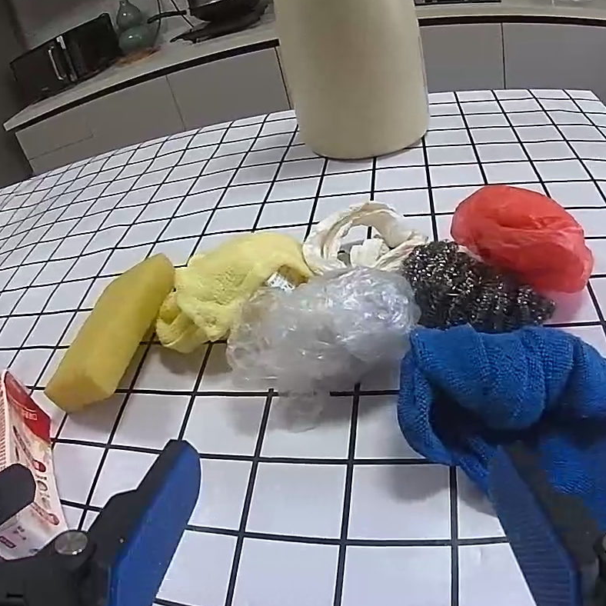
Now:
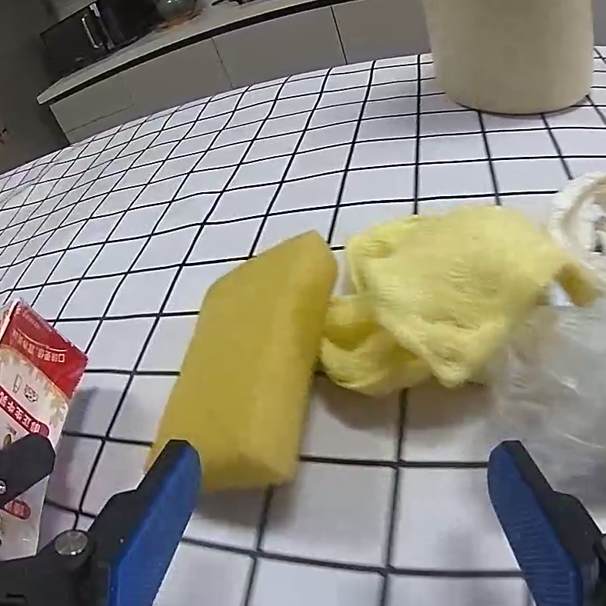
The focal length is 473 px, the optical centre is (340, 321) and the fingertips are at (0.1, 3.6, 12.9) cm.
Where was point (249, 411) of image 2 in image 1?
[87, 359]
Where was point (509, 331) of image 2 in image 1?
[244, 304]
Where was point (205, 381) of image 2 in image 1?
[77, 348]
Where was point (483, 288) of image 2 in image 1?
[234, 280]
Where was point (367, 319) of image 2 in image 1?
[176, 303]
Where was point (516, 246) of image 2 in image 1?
[259, 254]
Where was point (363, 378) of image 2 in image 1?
[173, 340]
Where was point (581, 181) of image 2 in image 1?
[342, 209]
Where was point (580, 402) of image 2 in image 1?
[270, 342]
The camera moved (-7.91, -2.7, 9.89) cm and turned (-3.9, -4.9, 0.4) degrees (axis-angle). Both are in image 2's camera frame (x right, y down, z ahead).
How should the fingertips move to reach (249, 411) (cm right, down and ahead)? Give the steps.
Same point in image 1: (87, 359)
Lens distortion: too large to triangulate
Depth by eye: about 14.0 cm
Right of the camera = (x - centre x) * depth / focal length = (249 - 340) * 14.0 / 473 = -2.7 cm
Down from the camera = (y - centre y) * depth / focal length = (411 - 321) * 14.0 / 473 = 2.7 cm
Offset = (right, down, depth) - fingertips = (-2.7, 2.7, 14.0) - (0.1, 3.6, 12.9) = (-2.8, -0.9, 1.1) cm
Between the fingers? maybe
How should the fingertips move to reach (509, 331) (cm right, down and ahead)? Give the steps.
Same point in image 1: (244, 304)
Lens distortion: small
Without the rotation = (244, 304) rotated by (3.9, 4.9, -0.4) degrees = (285, 273)
Parallax in x = 285 - 509 = -224 px
Pixels from centre = 285 - 340 = -55 px
Depth = (focal length * move right - pixels from centre * move ahead) / parallax = (473 * (-7.91) - (-55) * 9.89) / (-224) = (-3741.43 - (-543.95)) / (-224) = -3197.48 / (-224) = 14.3 cm
Right of the camera: about 5.3 cm
Down from the camera: about 0.3 cm
Offset = (right, down, depth) - fingertips = (5.3, 0.3, 14.3) - (0.1, 3.6, 12.9) = (5.2, -3.3, 1.4) cm
Between the fingers? no
